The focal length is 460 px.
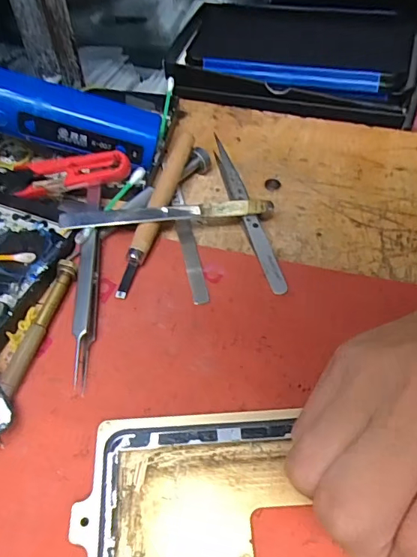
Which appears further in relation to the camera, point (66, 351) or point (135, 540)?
point (66, 351)

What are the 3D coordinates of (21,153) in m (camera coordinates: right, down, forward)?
(-0.138, -0.092, 0.341)

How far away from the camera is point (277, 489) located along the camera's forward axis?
19.5cm

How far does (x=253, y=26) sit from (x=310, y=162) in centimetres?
17.6

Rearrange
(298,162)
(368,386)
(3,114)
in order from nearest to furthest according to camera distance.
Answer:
(368,386)
(3,114)
(298,162)

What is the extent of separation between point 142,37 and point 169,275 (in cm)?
47.8

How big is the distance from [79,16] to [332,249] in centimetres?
53.6

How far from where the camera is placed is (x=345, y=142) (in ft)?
1.144

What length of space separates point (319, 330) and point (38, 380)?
0.483 feet

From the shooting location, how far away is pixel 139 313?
25.5 cm

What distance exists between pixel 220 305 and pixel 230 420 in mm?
70

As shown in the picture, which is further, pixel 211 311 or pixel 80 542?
pixel 211 311

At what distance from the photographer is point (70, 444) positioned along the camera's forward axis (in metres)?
0.211

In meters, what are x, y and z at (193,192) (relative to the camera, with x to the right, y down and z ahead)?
(-0.011, -0.058, 0.320)

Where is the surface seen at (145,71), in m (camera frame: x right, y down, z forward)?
(-0.078, -0.255, 0.585)

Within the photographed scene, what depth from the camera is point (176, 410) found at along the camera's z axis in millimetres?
219

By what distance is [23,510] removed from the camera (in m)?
0.192

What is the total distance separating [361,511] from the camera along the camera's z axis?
0.458ft

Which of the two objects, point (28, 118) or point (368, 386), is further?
point (28, 118)

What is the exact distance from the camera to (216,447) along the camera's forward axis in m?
0.206

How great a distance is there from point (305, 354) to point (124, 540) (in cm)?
12.0

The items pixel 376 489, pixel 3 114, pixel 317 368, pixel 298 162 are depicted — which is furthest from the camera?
pixel 298 162

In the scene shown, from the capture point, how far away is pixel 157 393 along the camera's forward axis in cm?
22.5
